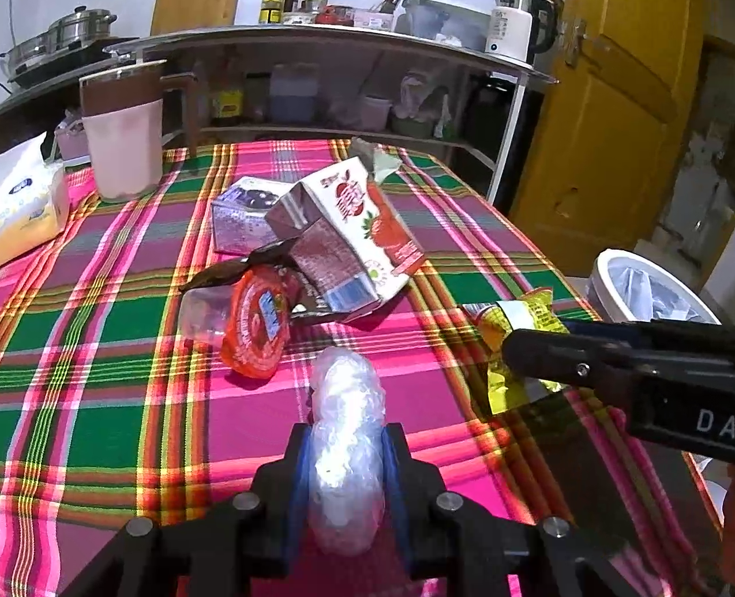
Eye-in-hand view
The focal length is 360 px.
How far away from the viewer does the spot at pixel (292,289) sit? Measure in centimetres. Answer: 16.6 centimetres
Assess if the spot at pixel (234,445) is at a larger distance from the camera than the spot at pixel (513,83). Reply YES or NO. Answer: NO
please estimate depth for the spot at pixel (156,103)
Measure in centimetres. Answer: 25.5 centimetres
